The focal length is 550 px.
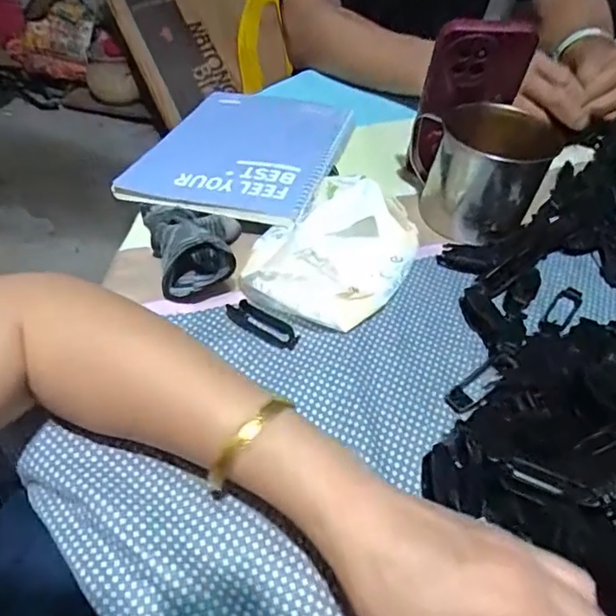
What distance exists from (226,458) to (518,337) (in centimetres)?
24.0

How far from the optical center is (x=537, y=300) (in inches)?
17.28

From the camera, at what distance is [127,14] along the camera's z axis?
92.28 inches

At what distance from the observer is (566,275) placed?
0.47 meters

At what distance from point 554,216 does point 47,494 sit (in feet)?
1.57

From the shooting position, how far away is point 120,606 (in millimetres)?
258

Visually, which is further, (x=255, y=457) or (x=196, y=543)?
(x=196, y=543)

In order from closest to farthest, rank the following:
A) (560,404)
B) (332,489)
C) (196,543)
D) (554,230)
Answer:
(332,489), (196,543), (560,404), (554,230)

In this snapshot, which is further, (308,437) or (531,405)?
(531,405)

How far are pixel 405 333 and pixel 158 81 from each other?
2.54 metres

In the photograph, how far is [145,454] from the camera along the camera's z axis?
12.34 inches

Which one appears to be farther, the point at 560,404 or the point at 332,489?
the point at 560,404

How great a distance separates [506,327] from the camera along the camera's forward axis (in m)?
0.41

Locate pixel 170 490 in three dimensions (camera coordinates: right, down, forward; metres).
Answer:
(-0.078, 0.102, 0.301)

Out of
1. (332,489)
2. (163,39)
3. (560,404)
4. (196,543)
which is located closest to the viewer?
(332,489)

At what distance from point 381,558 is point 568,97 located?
550 millimetres

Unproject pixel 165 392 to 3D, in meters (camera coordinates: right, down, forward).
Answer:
(-0.076, 0.045, 0.284)

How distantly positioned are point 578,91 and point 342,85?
0.27 metres

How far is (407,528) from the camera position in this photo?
236 mm

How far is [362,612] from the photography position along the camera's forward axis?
230 mm

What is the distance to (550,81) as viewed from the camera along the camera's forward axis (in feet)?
1.92

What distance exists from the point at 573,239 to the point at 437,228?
0.384 ft

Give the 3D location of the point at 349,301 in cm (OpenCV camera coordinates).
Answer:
(2.9, -0.4, 39.4)
